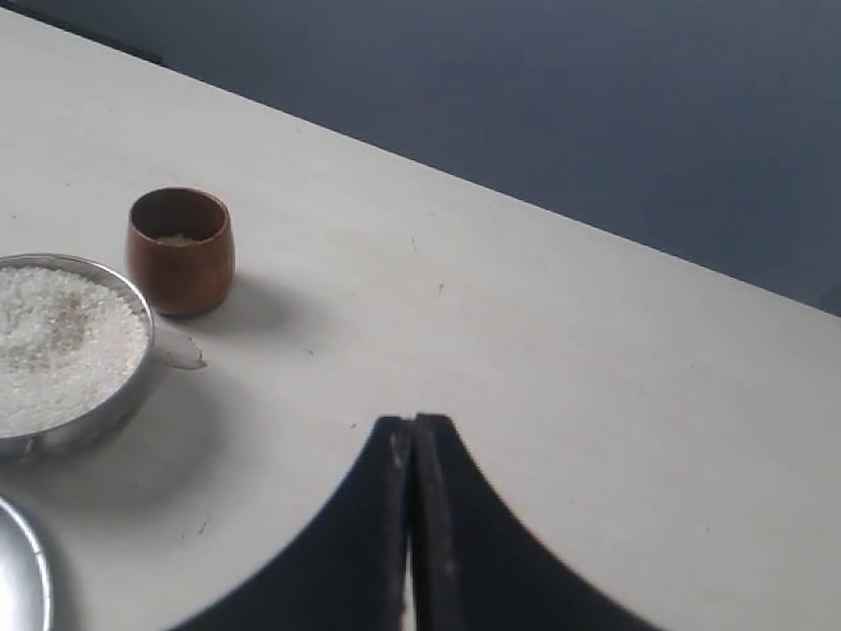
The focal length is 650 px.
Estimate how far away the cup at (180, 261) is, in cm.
47.2
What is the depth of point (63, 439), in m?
0.352
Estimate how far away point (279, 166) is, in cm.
65.3
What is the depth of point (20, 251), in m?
0.502
